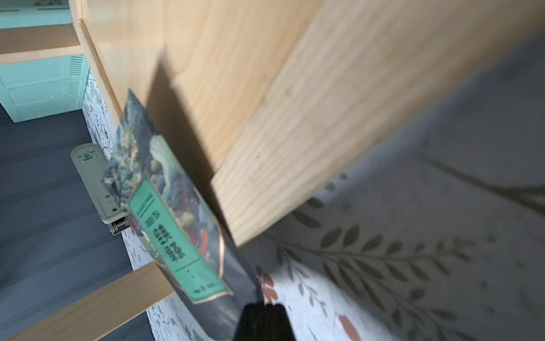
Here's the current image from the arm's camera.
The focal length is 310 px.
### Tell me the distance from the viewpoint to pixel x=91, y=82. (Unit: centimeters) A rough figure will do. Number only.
35

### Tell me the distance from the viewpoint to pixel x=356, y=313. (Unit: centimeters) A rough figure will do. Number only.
10

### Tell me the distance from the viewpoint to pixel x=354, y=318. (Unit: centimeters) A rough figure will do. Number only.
10

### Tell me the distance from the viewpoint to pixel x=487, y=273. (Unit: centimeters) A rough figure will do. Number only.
6

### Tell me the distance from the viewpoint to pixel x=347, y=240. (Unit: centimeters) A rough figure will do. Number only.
9

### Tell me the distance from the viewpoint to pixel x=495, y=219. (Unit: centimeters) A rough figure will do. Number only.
6

